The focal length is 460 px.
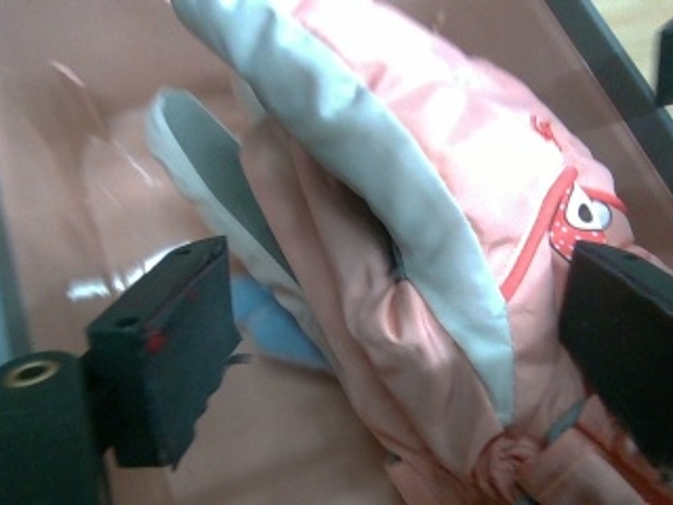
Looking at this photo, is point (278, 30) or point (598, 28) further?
point (598, 28)

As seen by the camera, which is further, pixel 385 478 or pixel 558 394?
pixel 385 478

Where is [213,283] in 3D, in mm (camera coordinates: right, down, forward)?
(-23, 6, 87)

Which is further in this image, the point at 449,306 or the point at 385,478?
the point at 385,478

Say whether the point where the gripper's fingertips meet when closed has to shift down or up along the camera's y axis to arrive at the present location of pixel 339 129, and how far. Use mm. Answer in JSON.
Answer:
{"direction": "up", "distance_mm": 29}

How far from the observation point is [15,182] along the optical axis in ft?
0.384

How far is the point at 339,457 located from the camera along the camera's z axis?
0.169m

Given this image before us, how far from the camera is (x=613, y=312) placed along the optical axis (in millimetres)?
77

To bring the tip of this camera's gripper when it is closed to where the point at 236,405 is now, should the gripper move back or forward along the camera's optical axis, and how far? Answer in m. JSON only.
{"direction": "forward", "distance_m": 0.056}

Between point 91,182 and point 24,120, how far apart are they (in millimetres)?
49

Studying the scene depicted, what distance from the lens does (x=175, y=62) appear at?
0.610 feet

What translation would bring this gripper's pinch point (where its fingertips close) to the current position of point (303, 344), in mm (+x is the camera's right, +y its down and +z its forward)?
(-27, 27, 60)

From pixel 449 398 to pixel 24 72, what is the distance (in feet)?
0.504

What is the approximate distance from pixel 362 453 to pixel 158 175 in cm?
13.9

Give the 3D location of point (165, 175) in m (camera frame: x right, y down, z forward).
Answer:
(-0.072, -0.032, 0.195)

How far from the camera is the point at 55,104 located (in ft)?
0.536

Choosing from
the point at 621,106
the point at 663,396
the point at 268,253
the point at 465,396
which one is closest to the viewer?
the point at 663,396

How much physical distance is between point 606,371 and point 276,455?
122 millimetres

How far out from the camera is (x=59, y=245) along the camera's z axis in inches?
5.33

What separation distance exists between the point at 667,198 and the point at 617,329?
100 mm

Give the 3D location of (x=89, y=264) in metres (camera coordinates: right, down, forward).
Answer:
(-0.085, 0.004, 0.161)

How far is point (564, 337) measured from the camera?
91 millimetres

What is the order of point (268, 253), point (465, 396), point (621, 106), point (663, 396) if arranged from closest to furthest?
point (663, 396)
point (465, 396)
point (268, 253)
point (621, 106)

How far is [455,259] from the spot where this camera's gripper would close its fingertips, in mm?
31

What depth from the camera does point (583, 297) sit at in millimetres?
84

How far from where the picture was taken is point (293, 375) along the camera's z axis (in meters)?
0.176

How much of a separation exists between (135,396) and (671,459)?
0.079 m
